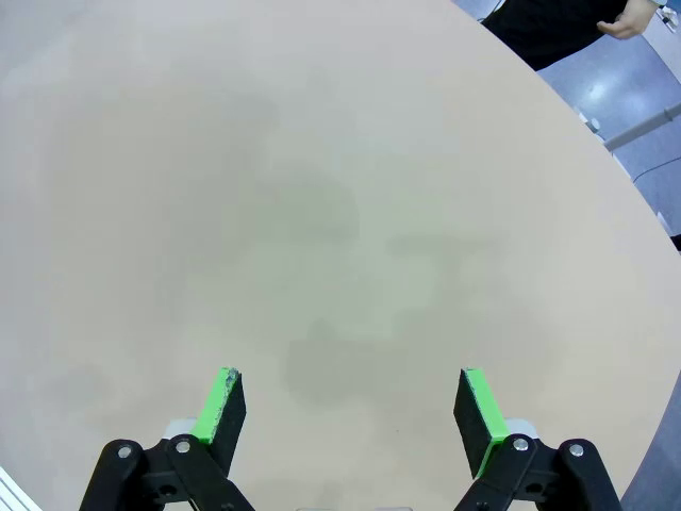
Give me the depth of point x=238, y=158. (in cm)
Approx. 25.5 cm
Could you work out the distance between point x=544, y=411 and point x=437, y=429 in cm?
Approx. 9.9 cm
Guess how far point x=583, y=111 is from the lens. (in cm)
Approx. 140.4 cm
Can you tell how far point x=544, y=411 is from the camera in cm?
Approx. 27.1 cm
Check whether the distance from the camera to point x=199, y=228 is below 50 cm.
Yes
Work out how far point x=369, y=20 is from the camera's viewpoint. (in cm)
Approx. 29.1 cm
